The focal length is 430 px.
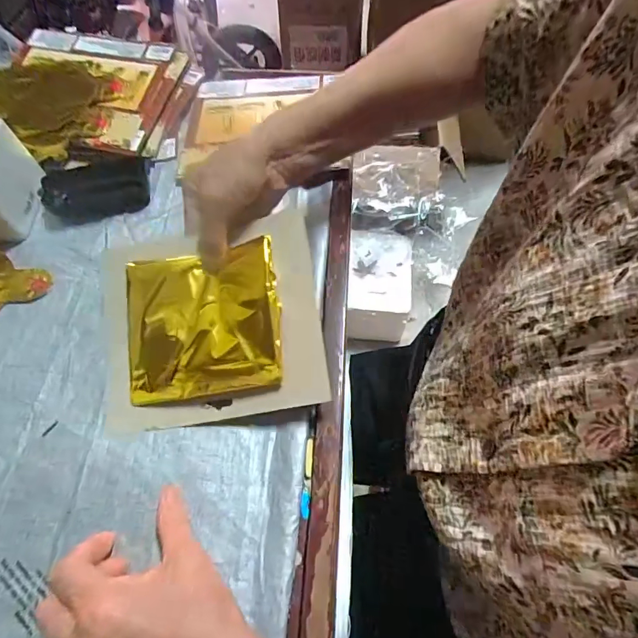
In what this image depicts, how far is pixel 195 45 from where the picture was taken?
1.443 metres

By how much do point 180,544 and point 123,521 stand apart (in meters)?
0.072

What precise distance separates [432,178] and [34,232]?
0.903 meters

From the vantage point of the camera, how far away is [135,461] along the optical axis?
1.150 ft

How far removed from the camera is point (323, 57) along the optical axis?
55.88 inches

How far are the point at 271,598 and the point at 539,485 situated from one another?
19.2 centimetres

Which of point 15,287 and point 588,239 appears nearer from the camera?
point 588,239

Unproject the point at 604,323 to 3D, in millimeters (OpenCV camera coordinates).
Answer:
(134, 2, 202)

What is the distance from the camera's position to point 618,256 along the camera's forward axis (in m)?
0.204

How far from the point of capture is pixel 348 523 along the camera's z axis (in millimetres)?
473

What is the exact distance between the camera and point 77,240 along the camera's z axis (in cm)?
45.1

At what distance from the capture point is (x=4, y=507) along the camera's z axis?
336 millimetres

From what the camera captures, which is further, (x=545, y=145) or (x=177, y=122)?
(x=177, y=122)

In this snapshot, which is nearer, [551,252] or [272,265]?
[551,252]

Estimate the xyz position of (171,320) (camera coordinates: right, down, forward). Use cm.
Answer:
(-12.8, 0.1, 37.4)

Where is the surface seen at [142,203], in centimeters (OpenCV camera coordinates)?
(-19.4, -12.7, 47.3)

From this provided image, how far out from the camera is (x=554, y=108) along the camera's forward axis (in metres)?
0.259

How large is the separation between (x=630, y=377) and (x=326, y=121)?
0.942 ft

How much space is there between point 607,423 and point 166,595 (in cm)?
25.7

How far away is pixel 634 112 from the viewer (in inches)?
8.61

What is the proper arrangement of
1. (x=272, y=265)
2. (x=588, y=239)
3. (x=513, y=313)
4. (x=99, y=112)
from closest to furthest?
(x=588, y=239) < (x=513, y=313) < (x=272, y=265) < (x=99, y=112)

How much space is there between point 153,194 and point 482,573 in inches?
18.00

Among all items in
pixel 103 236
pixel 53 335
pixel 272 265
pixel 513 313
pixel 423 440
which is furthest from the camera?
pixel 103 236
